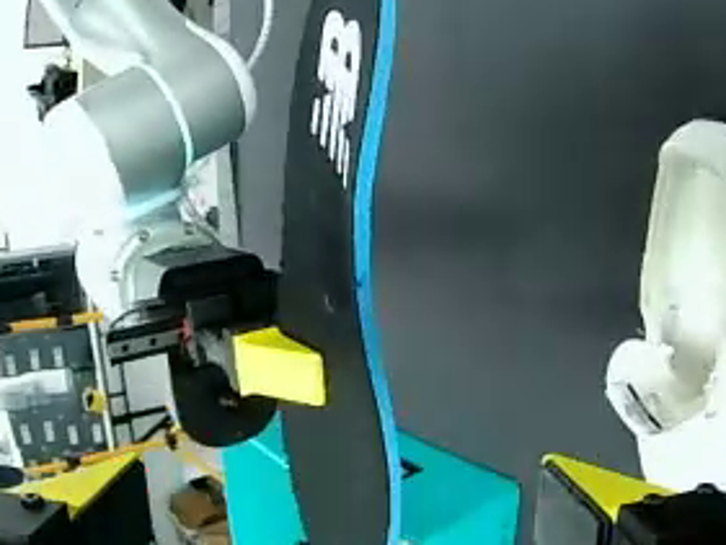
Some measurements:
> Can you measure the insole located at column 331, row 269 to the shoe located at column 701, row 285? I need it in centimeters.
roughly 30 centimeters
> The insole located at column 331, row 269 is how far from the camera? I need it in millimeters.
roughly 184 millimeters
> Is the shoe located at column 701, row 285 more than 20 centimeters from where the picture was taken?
yes
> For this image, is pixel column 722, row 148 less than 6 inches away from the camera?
no
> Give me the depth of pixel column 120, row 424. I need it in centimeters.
roughly 307 centimeters
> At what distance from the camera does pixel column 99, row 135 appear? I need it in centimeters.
roughly 34 centimeters
